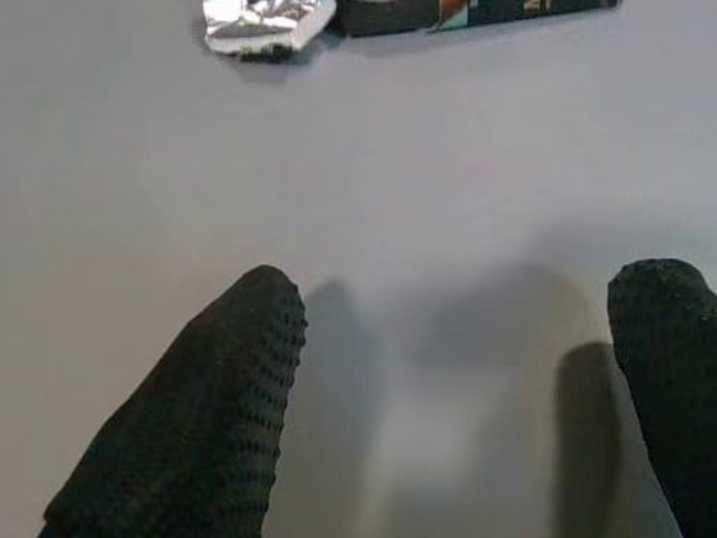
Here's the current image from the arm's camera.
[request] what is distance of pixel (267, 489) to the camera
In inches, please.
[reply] 3.2 in
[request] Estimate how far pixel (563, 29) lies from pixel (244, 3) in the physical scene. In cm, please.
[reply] 9.3 cm
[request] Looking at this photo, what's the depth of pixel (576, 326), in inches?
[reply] 4.3 in
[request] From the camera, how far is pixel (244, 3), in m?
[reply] 0.172 m
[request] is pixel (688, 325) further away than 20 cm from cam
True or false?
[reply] false
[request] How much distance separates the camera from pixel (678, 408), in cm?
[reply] 7.3 cm
